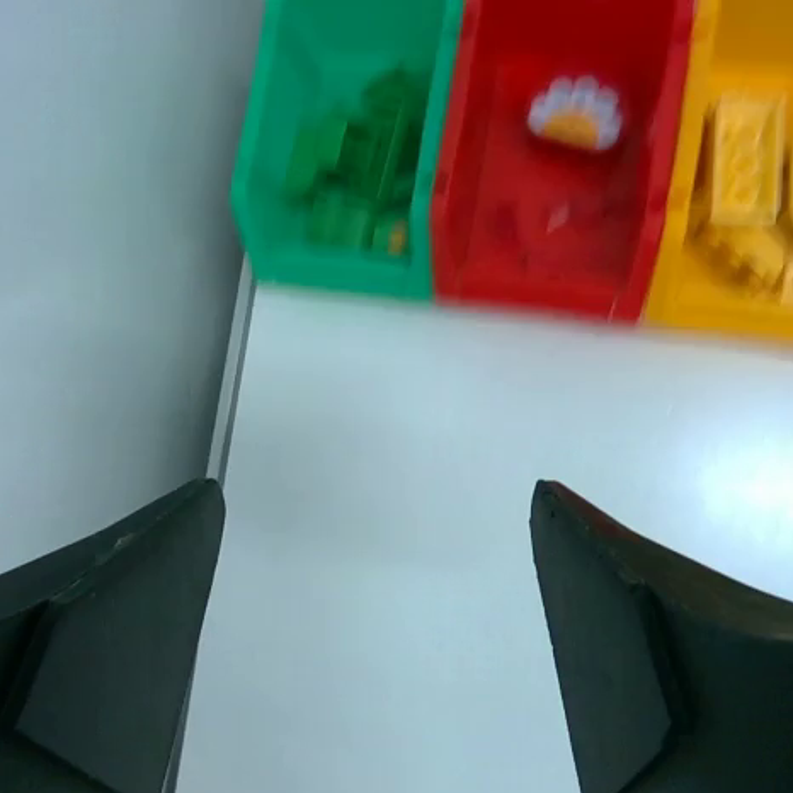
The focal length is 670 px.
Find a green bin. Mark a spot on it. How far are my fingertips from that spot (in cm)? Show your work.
Where the fingertips would meet: pixel (373, 491), depth ≈ 14.9 cm
Green bin: pixel (332, 60), depth ≈ 45.4 cm
Ahead = object depth - fingertip depth = 45.4 - 14.9 = 30.5 cm
Right of the fingertips ≈ -4.0 cm
Down from the fingertips ≈ -26.2 cm
Total distance = sqrt(ahead^2 + right^2 + down^2) = sqrt(30.5^2 + (-4.0)^2 + (-26.2)^2) = 40.4 cm
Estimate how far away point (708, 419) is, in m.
0.389
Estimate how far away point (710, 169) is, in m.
0.350
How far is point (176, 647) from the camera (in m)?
0.120
